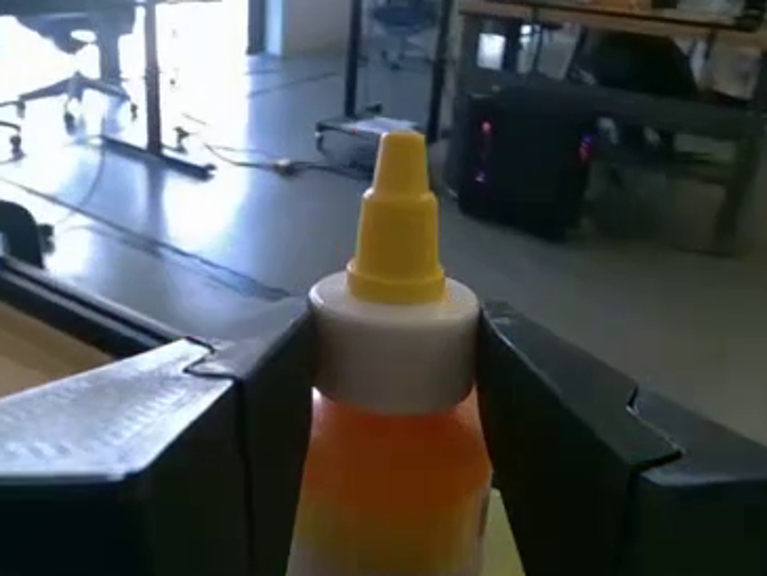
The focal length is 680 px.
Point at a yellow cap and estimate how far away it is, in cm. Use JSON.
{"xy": [398, 244], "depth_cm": 9.8}
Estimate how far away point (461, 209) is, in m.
2.925
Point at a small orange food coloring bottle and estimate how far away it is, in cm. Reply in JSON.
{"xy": [385, 444], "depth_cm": 9.6}
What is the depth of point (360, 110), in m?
3.727
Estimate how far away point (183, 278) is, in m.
2.222
